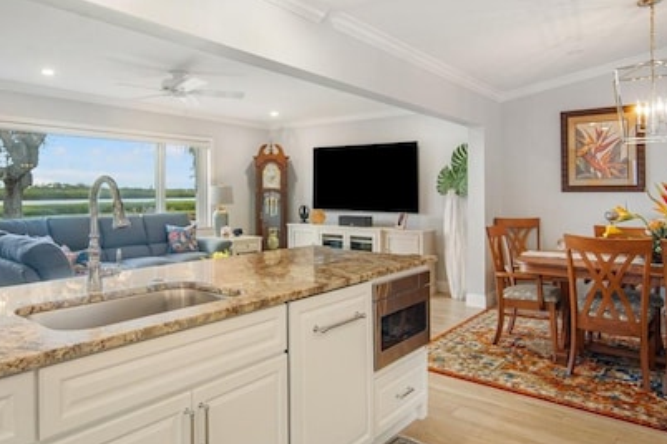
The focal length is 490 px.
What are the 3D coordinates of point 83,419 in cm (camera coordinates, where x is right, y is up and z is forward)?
(-63, -50, 120)

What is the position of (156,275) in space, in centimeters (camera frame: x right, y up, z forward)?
(-80, -24, 215)

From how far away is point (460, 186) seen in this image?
606 centimetres

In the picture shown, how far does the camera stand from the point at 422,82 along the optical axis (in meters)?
4.33

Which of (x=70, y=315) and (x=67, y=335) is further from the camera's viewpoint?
(x=70, y=315)

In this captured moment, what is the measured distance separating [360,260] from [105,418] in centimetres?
167

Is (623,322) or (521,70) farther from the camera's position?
(521,70)

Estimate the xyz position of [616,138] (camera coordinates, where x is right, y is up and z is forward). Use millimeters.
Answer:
(2887, 890, 5518)

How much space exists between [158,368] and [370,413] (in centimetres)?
132

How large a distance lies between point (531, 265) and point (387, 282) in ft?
6.46

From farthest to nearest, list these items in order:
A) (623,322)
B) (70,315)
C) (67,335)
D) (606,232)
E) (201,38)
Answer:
1. (606,232)
2. (623,322)
3. (201,38)
4. (70,315)
5. (67,335)

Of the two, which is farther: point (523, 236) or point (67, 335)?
point (523, 236)

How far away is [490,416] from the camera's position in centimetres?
310

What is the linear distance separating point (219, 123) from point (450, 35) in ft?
13.9

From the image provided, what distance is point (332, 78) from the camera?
3.14 meters

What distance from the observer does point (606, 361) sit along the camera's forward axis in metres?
4.10

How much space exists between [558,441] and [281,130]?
6053 mm

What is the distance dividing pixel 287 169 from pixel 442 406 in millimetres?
5154

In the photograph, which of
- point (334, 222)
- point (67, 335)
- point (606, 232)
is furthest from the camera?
point (334, 222)

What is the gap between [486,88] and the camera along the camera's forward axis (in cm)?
561

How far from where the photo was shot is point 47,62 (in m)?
3.96

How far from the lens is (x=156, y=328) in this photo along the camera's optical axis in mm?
1349

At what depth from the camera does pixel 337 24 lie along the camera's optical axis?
311 cm
